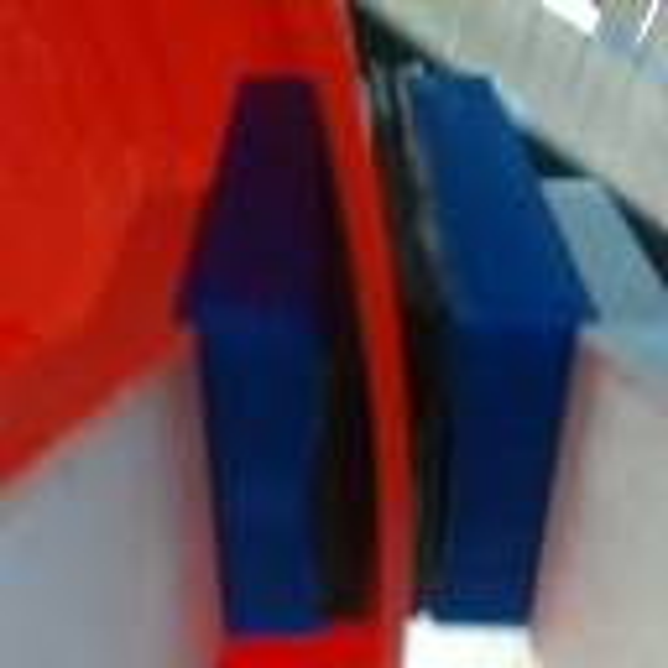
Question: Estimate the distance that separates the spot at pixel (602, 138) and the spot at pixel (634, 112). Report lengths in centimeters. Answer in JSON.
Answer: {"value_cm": 1.5}

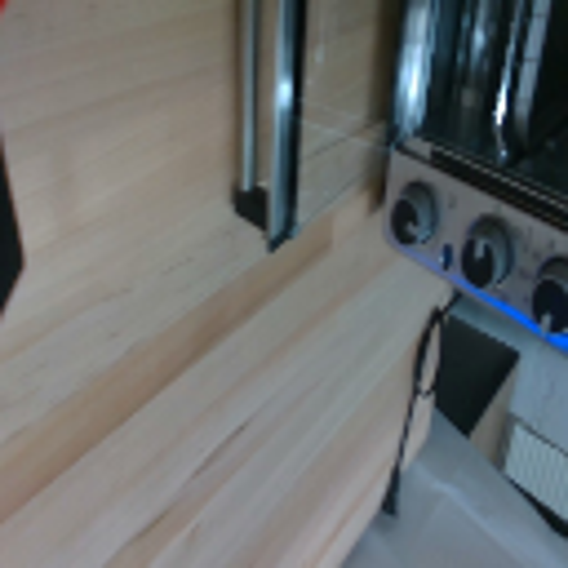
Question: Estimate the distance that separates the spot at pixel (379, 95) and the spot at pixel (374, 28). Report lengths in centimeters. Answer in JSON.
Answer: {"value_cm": 4.5}

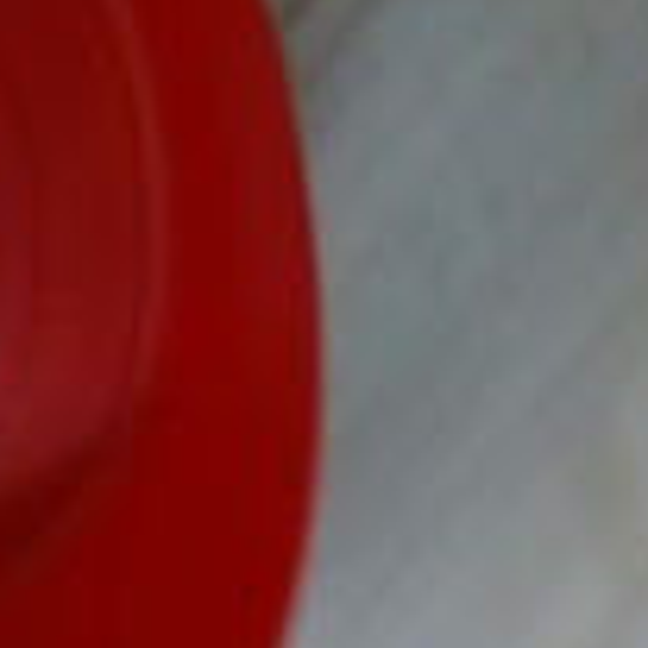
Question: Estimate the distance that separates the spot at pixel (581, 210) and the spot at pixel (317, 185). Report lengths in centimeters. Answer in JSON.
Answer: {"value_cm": 4.4}

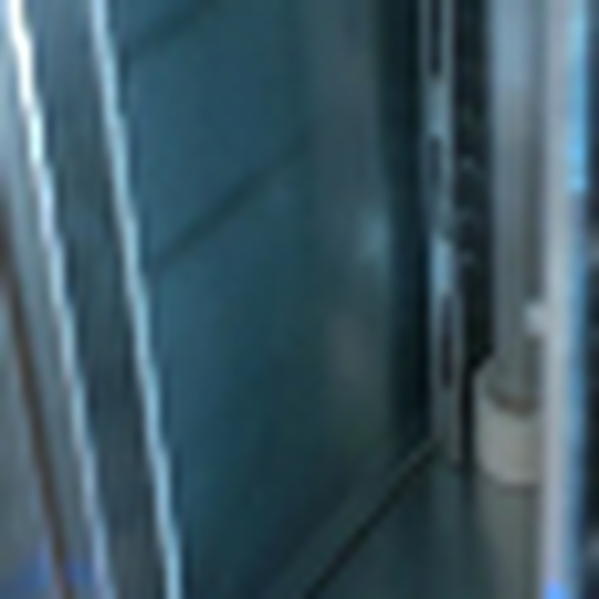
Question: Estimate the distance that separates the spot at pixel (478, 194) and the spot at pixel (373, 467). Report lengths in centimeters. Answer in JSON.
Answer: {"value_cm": 4.2}

